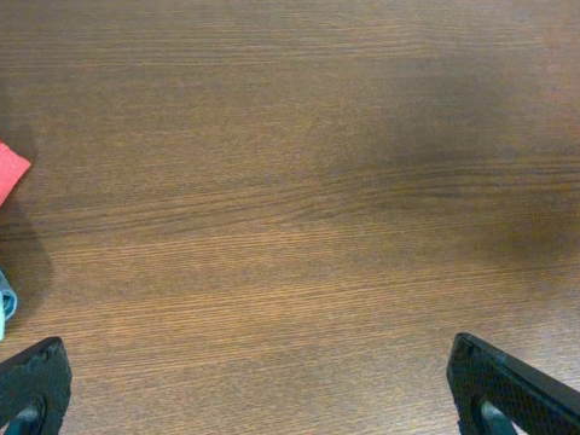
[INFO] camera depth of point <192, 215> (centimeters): 31.3
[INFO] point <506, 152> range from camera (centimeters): 38.8
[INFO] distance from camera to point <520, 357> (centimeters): 31.3
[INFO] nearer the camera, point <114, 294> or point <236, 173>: point <114, 294>
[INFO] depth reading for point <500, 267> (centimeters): 34.0
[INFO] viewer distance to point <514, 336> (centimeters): 31.9
